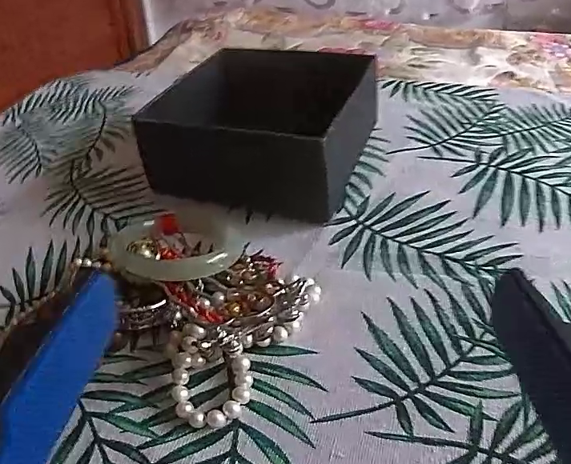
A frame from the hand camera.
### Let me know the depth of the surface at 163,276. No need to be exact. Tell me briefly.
The estimated depth of the surface at 163,276 from the camera is 23 cm.

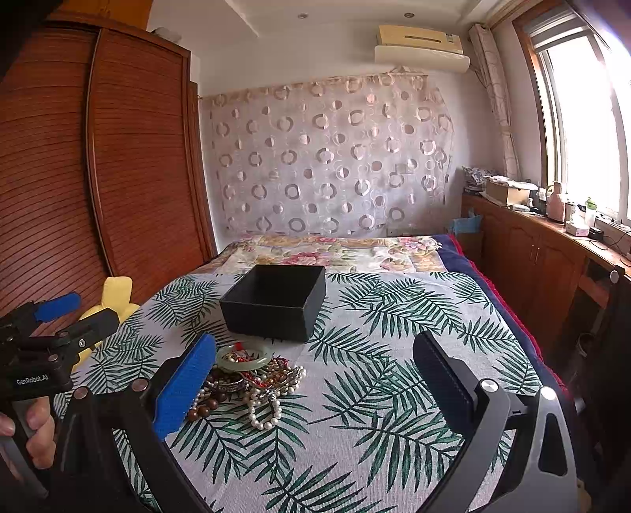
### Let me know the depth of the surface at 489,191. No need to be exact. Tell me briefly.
The estimated depth of the surface at 489,191 from the camera is 146 cm.

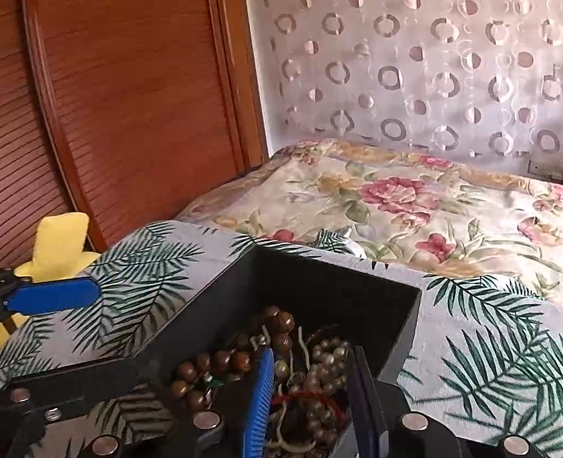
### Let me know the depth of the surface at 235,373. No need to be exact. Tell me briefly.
The estimated depth of the surface at 235,373 from the camera is 19 cm.

